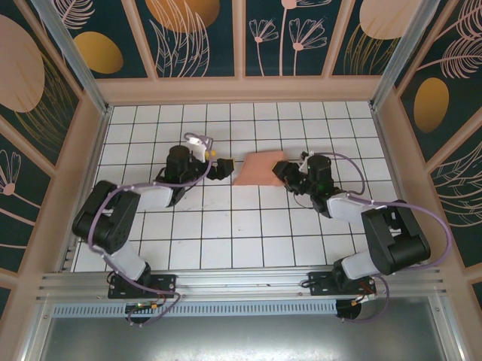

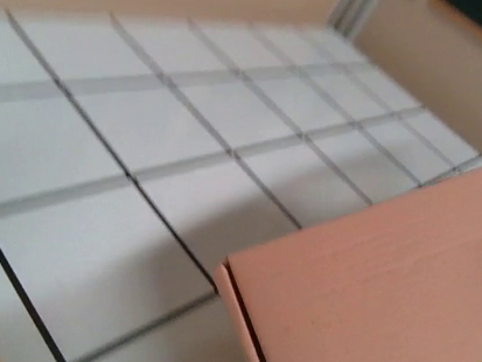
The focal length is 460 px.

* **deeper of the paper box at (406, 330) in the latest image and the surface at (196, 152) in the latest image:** surface at (196, 152) in the latest image
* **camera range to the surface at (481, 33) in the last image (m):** 0.657
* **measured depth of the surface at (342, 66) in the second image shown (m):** 0.644
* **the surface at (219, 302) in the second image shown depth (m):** 0.268
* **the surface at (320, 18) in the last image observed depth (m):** 0.743
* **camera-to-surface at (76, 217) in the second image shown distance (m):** 0.269
